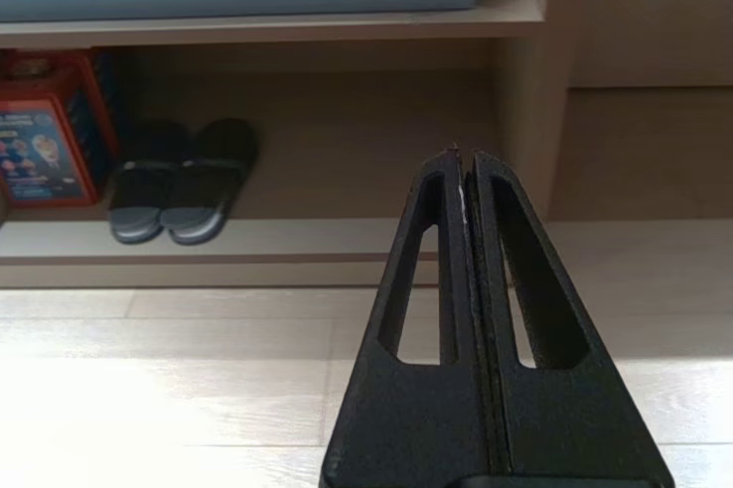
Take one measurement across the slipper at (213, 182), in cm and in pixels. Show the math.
Real size ≈ 10.2 cm
Edge pixels: (181, 167), (237, 194)
Size in the image = √((237 - 181)² + (194 - 167)²) = 62 px
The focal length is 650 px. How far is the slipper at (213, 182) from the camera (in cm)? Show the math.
Distance from the camera = focal length × real size / size in the image = 650 × 10.2 / 62 = 106.9 cm
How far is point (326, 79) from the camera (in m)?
1.274
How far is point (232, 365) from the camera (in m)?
0.881
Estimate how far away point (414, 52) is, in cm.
126.3
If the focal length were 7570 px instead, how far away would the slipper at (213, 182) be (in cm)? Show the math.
Distance from the camera = focal length × real size / size in the image = 7570 × 10.2 / 62 = 1245.4 cm
